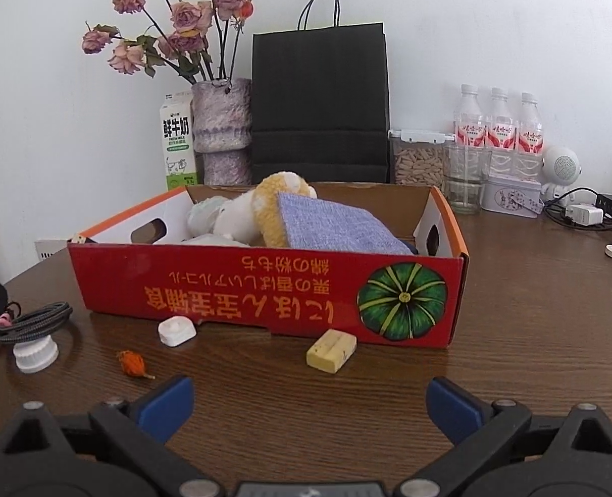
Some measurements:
farther target (the white cap located at (36, 355), the spot at (414, 211)) - The spot at (414, 211)
camera range to the spot at (378, 462) - 162 millimetres
the yellow block located at (331, 350) depth estimate - 235 millimetres
the red cardboard box located at (260, 290) distance from lens - 258 millimetres
deeper object, the jar located at (417, 164) vs the small white square case located at (178, 330) - The jar
estimated depth of the plush toy located at (260, 214) - 368 millimetres
sensor-to-orange scrap located at (132, 363) distance - 227 millimetres
